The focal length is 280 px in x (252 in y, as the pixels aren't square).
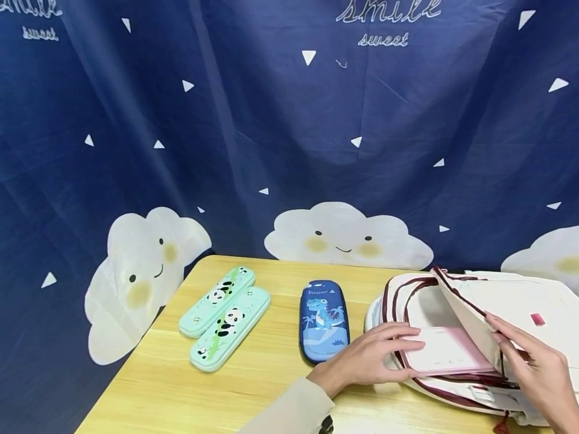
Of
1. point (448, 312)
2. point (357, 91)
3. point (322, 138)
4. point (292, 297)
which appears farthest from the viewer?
point (292, 297)

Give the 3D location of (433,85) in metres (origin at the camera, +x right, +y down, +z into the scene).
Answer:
(0.226, -0.231, 0.423)

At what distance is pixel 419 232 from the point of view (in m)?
0.67

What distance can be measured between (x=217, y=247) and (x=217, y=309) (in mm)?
261

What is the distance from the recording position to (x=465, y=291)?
1.947 feet

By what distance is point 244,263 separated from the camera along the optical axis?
865mm

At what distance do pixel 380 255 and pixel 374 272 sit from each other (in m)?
0.07

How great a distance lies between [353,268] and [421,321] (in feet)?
0.84

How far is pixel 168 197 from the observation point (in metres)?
0.77

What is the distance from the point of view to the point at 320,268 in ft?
2.70

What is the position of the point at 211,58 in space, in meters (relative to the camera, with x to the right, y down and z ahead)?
(-0.131, -0.299, 0.497)

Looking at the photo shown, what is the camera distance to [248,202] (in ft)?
2.35

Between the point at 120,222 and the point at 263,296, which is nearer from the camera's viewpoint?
the point at 120,222

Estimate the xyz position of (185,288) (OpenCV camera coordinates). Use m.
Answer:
(-0.272, 0.209, 0.782)

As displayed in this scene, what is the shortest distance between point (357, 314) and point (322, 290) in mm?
105

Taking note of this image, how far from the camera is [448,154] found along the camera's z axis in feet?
1.67

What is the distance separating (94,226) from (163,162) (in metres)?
0.24

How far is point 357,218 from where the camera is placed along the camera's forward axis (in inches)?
26.26

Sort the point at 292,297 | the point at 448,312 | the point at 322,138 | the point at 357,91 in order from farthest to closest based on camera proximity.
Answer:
the point at 292,297 > the point at 448,312 > the point at 322,138 > the point at 357,91

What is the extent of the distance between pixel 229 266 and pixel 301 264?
0.21 m

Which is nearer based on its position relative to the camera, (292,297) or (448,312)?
(448,312)

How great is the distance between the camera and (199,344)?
609 millimetres

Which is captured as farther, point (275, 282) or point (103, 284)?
point (275, 282)
